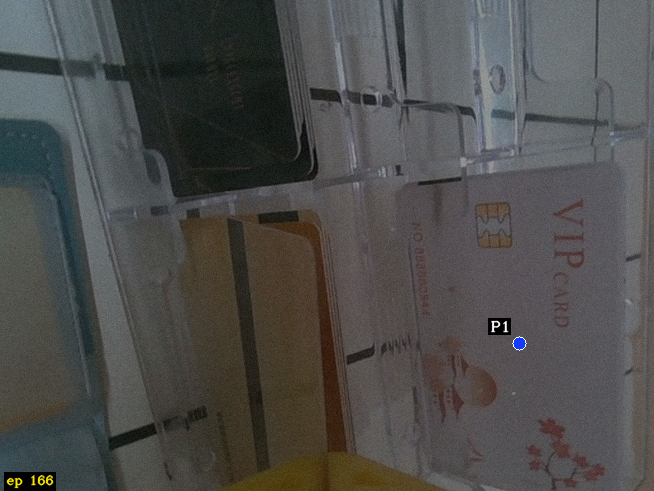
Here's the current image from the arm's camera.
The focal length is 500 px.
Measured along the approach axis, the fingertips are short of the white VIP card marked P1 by 1.7 in.
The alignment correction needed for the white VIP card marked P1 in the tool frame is 2.0 in right and 0.2 in up.
